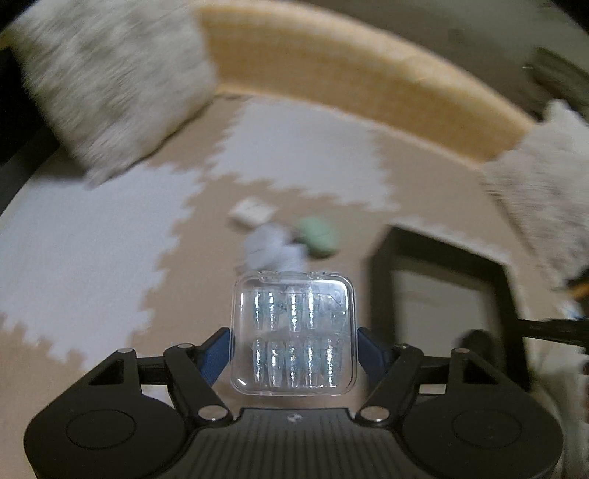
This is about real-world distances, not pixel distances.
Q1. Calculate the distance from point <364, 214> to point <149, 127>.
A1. about 0.340 m

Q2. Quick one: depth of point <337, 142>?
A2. about 0.486 m

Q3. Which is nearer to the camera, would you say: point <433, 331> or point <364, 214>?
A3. point <433, 331>

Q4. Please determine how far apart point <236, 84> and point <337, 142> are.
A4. about 0.270 m

